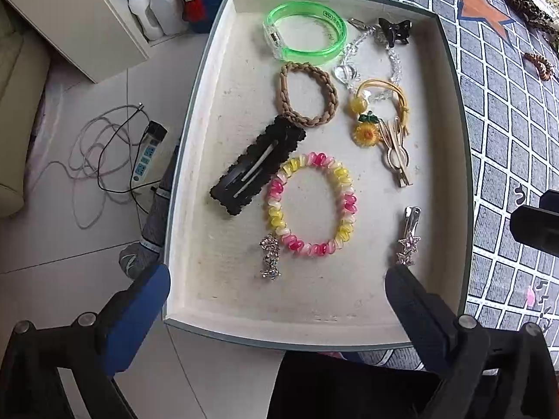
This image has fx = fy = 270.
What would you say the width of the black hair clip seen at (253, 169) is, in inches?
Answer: 1
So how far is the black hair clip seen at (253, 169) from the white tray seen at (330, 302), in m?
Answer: 0.11
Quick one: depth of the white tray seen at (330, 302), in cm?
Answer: 18
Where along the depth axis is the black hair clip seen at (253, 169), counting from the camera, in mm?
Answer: 194
